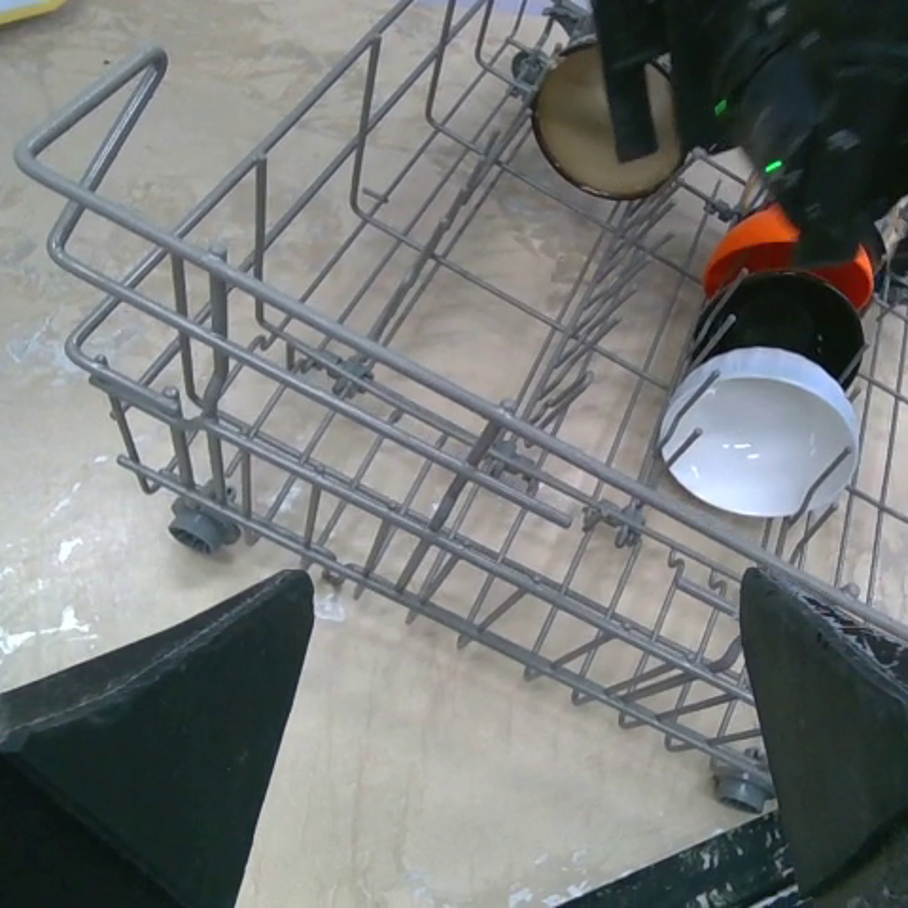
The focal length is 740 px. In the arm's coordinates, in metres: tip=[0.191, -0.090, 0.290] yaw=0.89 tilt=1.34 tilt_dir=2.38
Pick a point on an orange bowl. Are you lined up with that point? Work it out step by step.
Orange bowl: pixel (759, 244)
Going straight down, the gripper lands at: (375, 750)
Gap right in the picture ≈ 0.194 m
Gap up in the picture ≈ 0.296 m
Picture right, in the arm's axes = (cos(yaw), sin(yaw)) = (cos(0.89), sin(0.89)) = (0.629, 0.777)
Picture up, in the arm's axes = (-sin(yaw), cos(yaw)) = (-0.777, 0.629)
Move = gap right × picture right + gap up × picture up = 0.194 × (0.629, 0.777) + 0.296 × (-0.777, 0.629) = (-0.108, 0.337) m
Goal = tip + move = (0.191, -0.090) + (-0.108, 0.337) = (0.083, 0.247) m
Length of the move = √((-0.108)² + 0.337²) = 0.354 m
Lined up (within 0.02 m)? 0.354 ≥ 0.02, so no
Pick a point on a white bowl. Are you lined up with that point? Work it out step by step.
White bowl: pixel (776, 420)
Going straight down, the gripper lands at: (375, 750)
Gap right in the picture ≈ 0.208 m
Gap up in the picture ≈ 0.184 m
Picture right, in the arm's axes = (cos(yaw), sin(yaw)) = (cos(0.89), sin(0.89)) = (0.629, 0.777)
Picture up, in the arm's axes = (-sin(yaw), cos(yaw)) = (-0.777, 0.629)
Move = gap right × picture right + gap up × picture up = 0.208 × (0.629, 0.777) + 0.184 × (-0.777, 0.629) = (-0.012, 0.277) m
Goal = tip + move = (0.191, -0.090) + (-0.012, 0.277) = (0.179, 0.187) m
Length of the move = √((-0.012)² + 0.277²) = 0.277 m
Lined up (within 0.02 m)? 0.277 ≥ 0.02, so no
